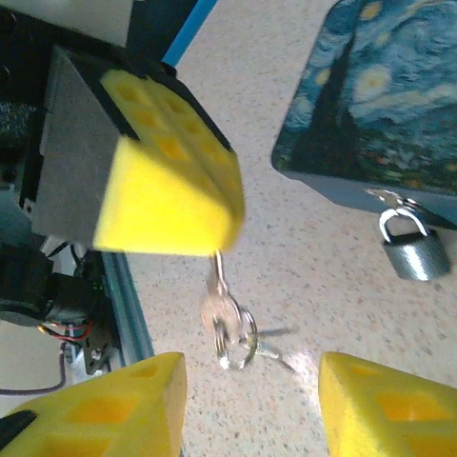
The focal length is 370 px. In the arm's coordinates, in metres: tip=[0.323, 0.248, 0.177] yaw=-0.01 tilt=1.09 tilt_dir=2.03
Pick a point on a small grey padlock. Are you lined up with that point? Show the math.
Small grey padlock: at (418, 256)
Going straight down, the gripper lands at: (450, 393)
Offset right in the picture: about 0.005 m (measured in the arm's xy plane; from this camera angle, the point appears left of the landing spot)
Offset up in the picture: about 0.073 m
Picture right, in the arm's axes = (cos(yaw), sin(yaw)) = (cos(-0.01), sin(-0.01)) = (1.000, -0.010)
Picture up, in the arm's axes = (-sin(yaw), cos(yaw)) = (0.010, 1.000)
Move = offset right * picture right + offset up * picture up = 0.005 * (1.000, -0.010) + 0.073 * (0.010, 1.000) = (0.006, 0.073) m
Target = tip + move = (0.323, 0.248) + (0.006, 0.073) = (0.329, 0.321) m
Distance to move = sqrt(0.006^2 + 0.073^2) = 0.073 m
Lined up (within 0.02 m)? 0.073 >= 0.02, so no
